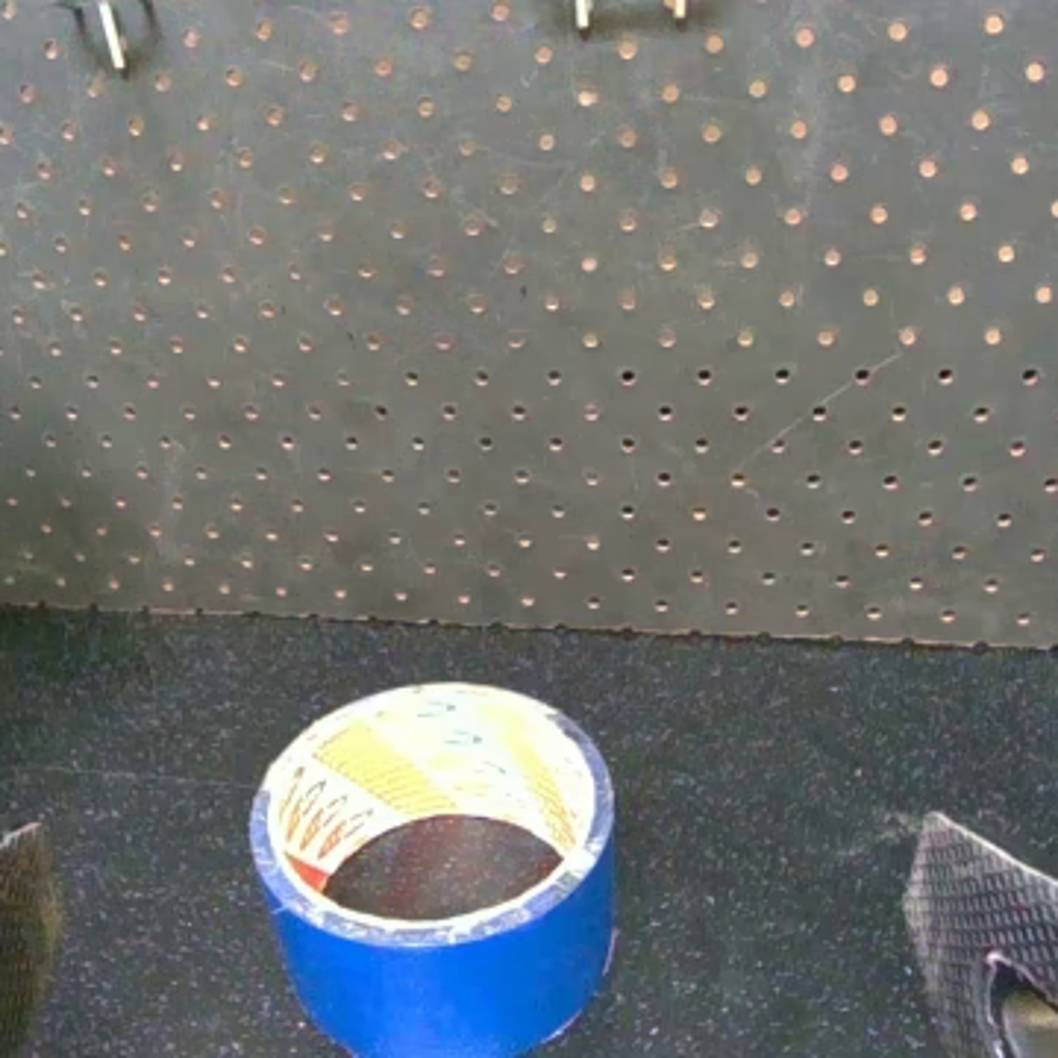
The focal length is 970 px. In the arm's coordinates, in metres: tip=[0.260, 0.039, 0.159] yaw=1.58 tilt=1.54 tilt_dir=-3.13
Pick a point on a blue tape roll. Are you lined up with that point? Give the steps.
Blue tape roll: pixel (430, 871)
Going straight down, the gripper lands: below the picture
Error right in the picture: about -0.030 m
Error up in the picture: about 0.125 m
Picture right, in the arm's axes = (cos(yaw), sin(yaw)) = (cos(1.58), sin(1.58)) = (-0.009, 1.000)
Picture up, in the arm's axes = (-sin(yaw), cos(yaw)) = (-1.000, -0.009)
Move = error right * picture right + error up * picture up = -0.030 * (-0.009, 1.000) + 0.125 * (-1.000, -0.009) = (-0.125, -0.031) m
New position = tip + move = (0.260, 0.039) + (-0.125, -0.031) = (0.135, 0.008) m
Distance to move = sqrt((-0.125)^2 + (-0.031)^2) = 0.129 m
Lined up (within 0.02 m)? 0.129 >= 0.02, so no
